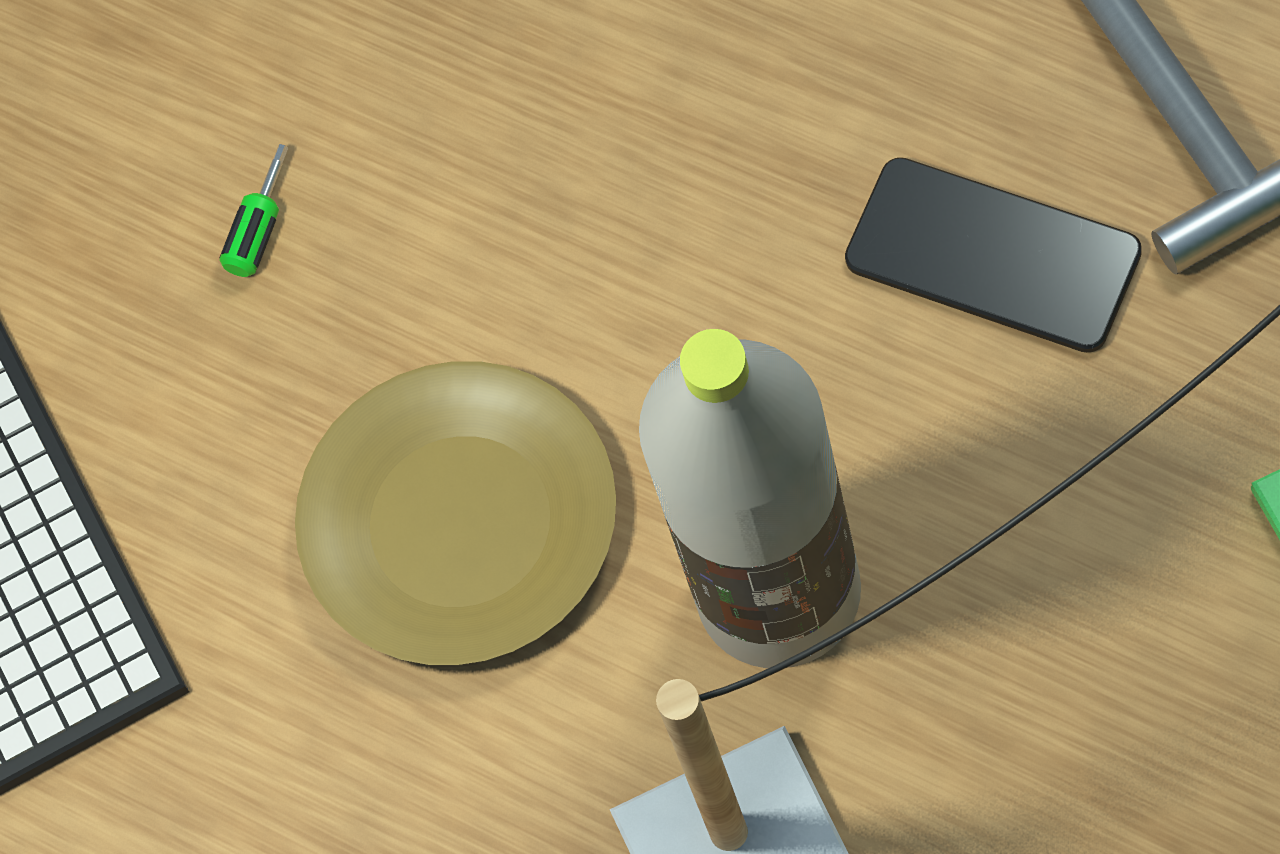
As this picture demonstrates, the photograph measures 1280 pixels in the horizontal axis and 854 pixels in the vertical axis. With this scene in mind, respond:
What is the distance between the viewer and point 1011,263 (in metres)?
2.068

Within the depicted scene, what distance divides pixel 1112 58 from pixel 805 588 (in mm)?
394

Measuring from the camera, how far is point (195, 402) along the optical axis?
6.920ft

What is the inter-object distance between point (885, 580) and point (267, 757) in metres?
0.340

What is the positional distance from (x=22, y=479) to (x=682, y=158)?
0.405 metres

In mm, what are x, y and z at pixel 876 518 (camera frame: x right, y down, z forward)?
(126, 49, 2031)

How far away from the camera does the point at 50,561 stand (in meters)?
2.065

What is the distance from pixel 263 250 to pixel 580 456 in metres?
0.224

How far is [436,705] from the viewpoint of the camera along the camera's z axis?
2024mm

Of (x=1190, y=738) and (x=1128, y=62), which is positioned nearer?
(x=1190, y=738)

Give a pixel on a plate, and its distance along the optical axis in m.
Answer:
[455, 513], 2.059 m

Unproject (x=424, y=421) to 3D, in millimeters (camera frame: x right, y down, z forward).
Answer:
(-117, -3, 2077)

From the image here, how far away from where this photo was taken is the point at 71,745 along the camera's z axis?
202.8 cm

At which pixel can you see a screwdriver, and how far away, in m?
(253, 225), 2.121 m

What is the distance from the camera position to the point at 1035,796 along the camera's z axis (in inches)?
77.26

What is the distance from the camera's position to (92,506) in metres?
2.079

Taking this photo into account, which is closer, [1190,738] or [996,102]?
[1190,738]

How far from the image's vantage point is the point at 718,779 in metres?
1.853

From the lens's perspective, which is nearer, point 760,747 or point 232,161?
point 760,747
